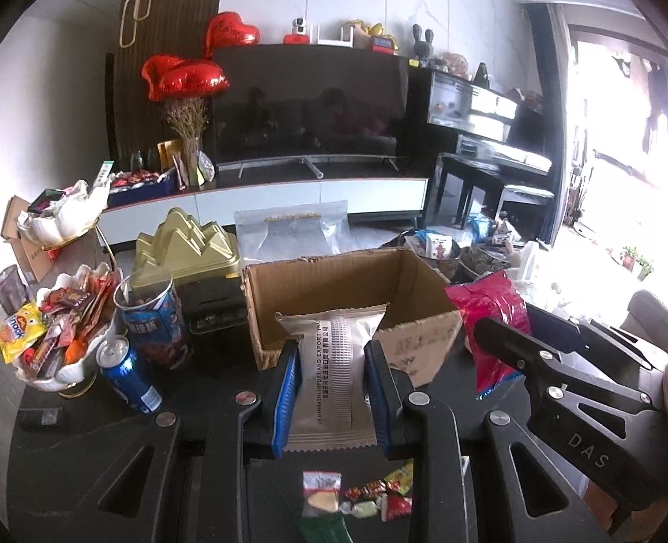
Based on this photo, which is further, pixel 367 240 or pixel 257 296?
pixel 367 240

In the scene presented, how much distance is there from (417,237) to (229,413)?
57.6cm

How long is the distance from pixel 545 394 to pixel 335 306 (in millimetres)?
341

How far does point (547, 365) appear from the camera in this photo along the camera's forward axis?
8.3 centimetres

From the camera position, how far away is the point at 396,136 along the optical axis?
1.601 meters

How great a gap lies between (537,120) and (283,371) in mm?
2694

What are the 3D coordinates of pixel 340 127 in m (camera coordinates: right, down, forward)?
(0.040, -0.871, 1.481)

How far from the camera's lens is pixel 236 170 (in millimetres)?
1455

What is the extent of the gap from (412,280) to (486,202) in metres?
1.637

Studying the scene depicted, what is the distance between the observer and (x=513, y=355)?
0.107m

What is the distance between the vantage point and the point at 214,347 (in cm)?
37.5

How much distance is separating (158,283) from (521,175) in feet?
7.120

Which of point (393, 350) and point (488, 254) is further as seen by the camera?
point (488, 254)

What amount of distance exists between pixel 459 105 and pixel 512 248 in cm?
142.4

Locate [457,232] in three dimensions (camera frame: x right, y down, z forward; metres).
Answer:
(0.907, -0.291, 1.839)

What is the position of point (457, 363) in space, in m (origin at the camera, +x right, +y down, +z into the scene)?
(0.205, 0.150, 0.396)

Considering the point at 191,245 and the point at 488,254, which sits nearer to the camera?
the point at 191,245

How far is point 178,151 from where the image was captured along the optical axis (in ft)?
4.000

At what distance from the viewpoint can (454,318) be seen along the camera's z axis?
275mm

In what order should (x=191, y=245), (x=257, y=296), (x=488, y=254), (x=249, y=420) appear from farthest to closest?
(x=488, y=254), (x=191, y=245), (x=257, y=296), (x=249, y=420)

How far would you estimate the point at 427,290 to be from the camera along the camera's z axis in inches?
14.06

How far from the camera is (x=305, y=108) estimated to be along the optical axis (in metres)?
1.356

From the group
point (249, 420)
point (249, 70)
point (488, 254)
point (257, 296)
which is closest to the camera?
point (249, 420)
